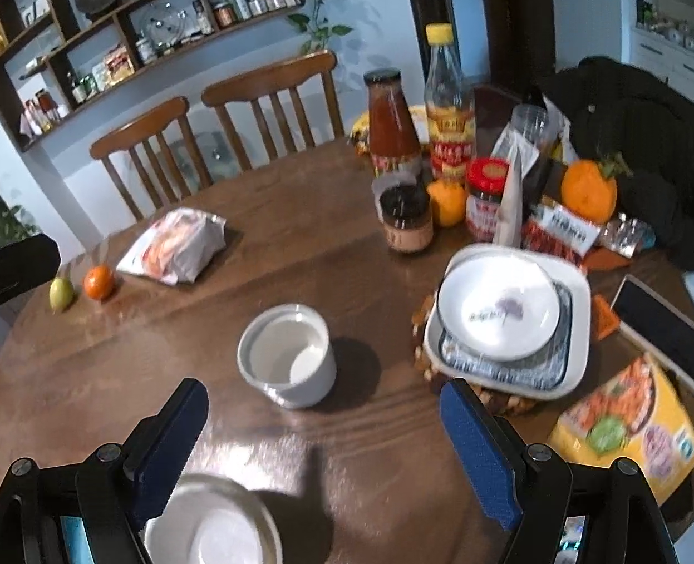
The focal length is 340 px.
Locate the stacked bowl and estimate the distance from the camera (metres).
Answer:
[498, 303], 0.304 metres

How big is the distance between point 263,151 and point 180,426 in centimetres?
150.8

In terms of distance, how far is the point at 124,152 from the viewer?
1.181 metres

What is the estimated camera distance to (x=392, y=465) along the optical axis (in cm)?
26.3

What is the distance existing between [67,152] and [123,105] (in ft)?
1.205

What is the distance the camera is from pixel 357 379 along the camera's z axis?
327 millimetres

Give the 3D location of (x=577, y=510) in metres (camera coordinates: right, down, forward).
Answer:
(0.062, 0.059, 0.060)

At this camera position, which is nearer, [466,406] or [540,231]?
[466,406]

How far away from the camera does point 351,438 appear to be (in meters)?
0.287

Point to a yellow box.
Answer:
(629, 432)

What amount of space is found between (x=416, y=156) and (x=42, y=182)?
5.072ft

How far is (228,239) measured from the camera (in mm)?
528

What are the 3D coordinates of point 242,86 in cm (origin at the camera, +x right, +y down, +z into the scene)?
(-32.2, -62.8, 93.3)

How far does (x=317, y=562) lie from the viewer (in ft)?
0.697

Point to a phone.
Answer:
(665, 332)

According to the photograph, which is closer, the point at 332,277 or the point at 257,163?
the point at 332,277

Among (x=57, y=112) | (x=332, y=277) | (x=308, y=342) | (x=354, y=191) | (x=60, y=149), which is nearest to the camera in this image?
(x=308, y=342)

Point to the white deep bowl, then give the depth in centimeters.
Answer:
[287, 354], 34.0 centimeters

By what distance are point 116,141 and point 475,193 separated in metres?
1.268

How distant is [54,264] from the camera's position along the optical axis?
0.097m

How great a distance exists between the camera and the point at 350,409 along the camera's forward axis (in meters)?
0.307
